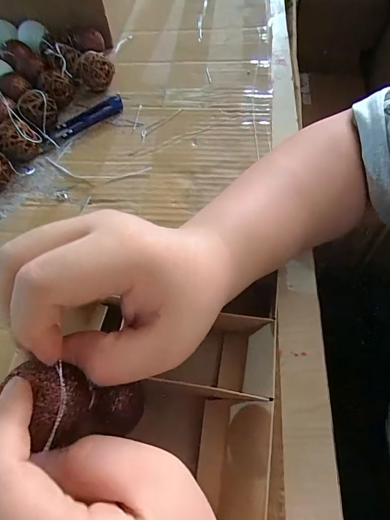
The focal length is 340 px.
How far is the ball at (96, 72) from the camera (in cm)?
38.8
